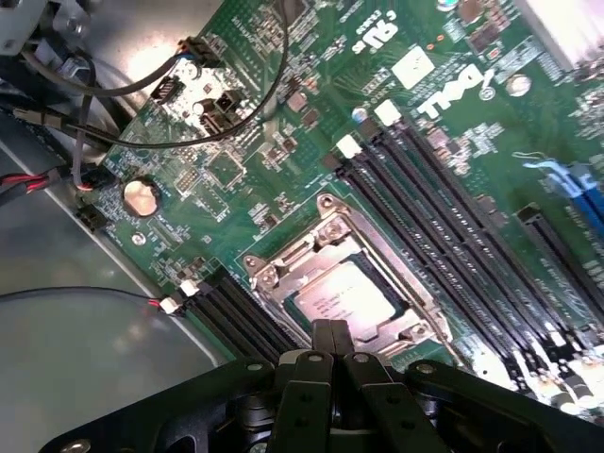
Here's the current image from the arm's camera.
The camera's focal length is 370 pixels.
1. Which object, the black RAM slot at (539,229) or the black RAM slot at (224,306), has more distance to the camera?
black RAM slot at (224,306)
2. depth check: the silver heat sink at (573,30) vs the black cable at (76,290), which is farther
black cable
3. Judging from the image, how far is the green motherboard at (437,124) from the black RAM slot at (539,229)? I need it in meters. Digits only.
0.063
